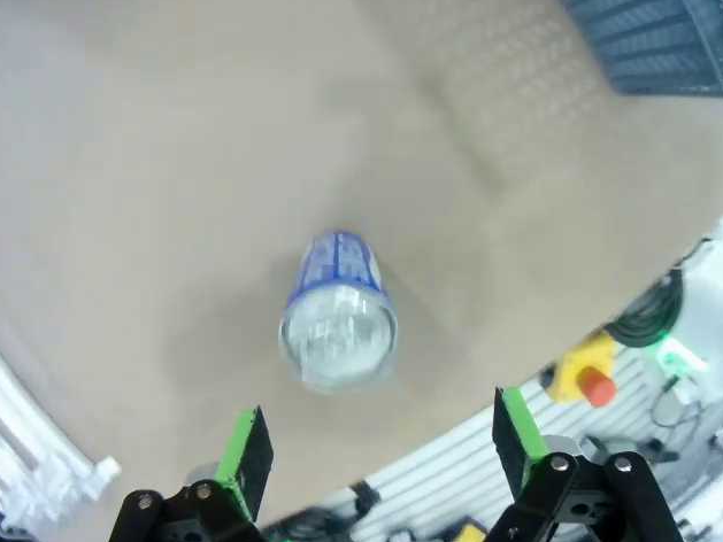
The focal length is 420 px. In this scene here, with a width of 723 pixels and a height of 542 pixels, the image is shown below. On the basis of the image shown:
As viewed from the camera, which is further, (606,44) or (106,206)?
(106,206)

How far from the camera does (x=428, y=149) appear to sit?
0.278 meters

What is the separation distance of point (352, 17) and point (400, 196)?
0.429 ft

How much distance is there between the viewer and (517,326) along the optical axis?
322mm

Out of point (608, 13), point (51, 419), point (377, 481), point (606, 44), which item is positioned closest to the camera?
point (608, 13)

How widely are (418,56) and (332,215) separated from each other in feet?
0.414

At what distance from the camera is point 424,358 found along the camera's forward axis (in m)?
0.324

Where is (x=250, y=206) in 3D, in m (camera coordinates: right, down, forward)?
(-0.078, -0.045, 0.282)

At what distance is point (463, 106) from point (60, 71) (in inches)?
12.25

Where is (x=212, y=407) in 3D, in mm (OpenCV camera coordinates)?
(-127, 115, 326)

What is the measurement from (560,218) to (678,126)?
155mm

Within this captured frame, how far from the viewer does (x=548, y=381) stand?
0.496 m

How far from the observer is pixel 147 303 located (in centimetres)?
29.7

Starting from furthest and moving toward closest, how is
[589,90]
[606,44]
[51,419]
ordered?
[51,419], [589,90], [606,44]

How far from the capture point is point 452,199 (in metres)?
0.289

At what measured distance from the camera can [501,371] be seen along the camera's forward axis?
0.333m

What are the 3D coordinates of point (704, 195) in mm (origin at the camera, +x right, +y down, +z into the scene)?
(326, -73, 297)

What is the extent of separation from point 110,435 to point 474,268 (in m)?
0.365

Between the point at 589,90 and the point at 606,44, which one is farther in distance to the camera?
the point at 589,90

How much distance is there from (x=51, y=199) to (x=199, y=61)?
16.3 cm

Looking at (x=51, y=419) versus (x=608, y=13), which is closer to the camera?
(x=608, y=13)

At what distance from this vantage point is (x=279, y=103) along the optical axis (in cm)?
26.3

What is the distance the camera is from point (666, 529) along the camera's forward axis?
6.2 cm
